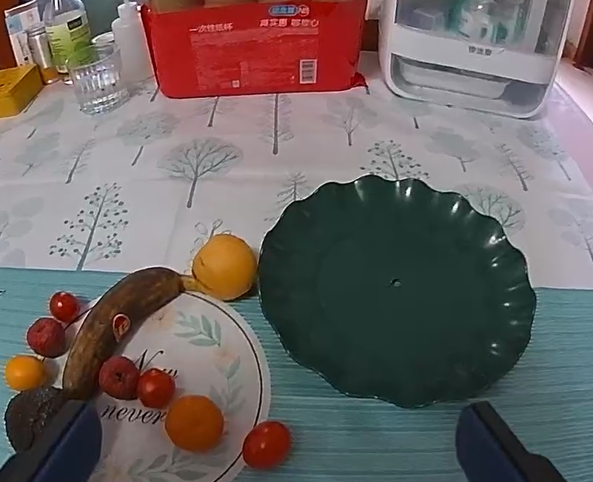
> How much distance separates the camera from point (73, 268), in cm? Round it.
41 cm
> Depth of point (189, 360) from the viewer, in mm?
343 mm
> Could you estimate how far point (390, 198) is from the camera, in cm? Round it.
44 cm
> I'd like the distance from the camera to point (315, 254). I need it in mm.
405 mm
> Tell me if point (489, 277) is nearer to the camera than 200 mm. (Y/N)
N
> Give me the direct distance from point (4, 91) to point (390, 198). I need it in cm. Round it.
62 cm
